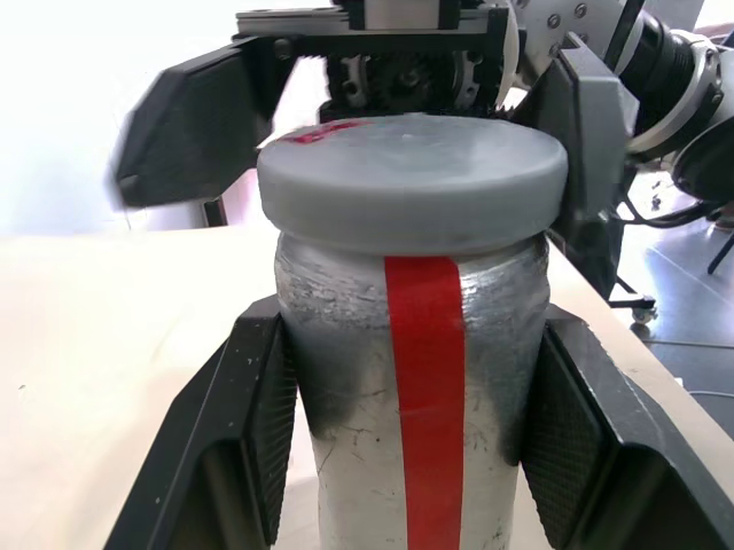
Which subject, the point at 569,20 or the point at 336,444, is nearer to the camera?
the point at 336,444

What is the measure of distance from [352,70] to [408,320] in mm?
96

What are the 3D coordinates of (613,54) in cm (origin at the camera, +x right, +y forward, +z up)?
(11.6, 21.1, 10.6)

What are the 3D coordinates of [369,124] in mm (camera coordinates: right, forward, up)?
(1, 86, 29)

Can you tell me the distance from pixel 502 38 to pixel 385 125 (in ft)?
0.18

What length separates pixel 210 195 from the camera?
0.297 feet

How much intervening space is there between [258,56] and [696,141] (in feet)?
0.81

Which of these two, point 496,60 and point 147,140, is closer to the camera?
point 147,140

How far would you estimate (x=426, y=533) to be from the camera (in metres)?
0.08

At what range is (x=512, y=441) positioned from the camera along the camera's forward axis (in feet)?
0.25

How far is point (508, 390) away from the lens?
70 mm

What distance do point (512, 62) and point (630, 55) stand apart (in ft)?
0.43

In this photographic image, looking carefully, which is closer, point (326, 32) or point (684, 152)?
point (326, 32)

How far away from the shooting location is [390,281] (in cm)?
6.2

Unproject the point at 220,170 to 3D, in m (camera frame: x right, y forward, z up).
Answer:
(-0.030, 0.094, 0.022)

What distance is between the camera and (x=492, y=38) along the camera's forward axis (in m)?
0.11

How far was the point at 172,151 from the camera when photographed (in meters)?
0.08

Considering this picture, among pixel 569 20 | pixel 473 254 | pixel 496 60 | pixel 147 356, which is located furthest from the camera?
pixel 147 356

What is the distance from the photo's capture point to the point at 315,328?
0.227 feet

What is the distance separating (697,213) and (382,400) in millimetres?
319

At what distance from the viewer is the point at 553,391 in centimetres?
7.0

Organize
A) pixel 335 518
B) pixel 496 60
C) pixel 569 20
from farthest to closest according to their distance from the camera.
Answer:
1. pixel 569 20
2. pixel 496 60
3. pixel 335 518
